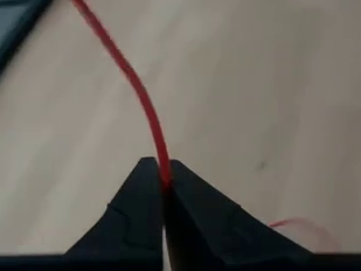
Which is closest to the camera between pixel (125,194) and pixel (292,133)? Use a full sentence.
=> For pixel (125,194) versus pixel (292,133), closer to the camera is pixel (125,194).
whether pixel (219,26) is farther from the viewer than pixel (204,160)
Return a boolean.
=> true
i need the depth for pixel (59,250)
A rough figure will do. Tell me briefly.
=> Looking through the camera, pixel (59,250) is about 28 centimeters away.
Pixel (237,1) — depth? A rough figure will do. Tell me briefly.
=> The camera's distance to pixel (237,1) comes out to 37 centimeters.
